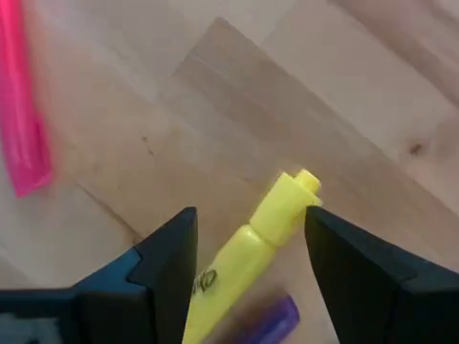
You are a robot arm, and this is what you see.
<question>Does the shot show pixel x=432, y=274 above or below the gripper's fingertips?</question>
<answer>Pixel x=432, y=274 appears below the gripper's fingertips in the shot.</answer>
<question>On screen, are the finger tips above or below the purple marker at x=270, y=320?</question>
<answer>In the shot, the finger tips are above the purple marker at x=270, y=320.</answer>
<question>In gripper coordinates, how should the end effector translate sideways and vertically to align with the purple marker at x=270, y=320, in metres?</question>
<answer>Move the gripper 0.008 m to the right and 0.051 m down.</answer>
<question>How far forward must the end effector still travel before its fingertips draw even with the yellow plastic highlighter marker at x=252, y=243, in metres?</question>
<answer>It's 0.006 m.</answer>
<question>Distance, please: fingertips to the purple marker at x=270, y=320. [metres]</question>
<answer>Approximately 0.052 m.</answer>
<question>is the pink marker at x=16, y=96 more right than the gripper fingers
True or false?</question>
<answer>false</answer>
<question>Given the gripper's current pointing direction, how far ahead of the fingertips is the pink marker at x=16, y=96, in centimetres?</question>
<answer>Approx. 2.5 cm.</answer>
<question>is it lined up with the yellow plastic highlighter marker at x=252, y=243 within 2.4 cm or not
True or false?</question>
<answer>true</answer>
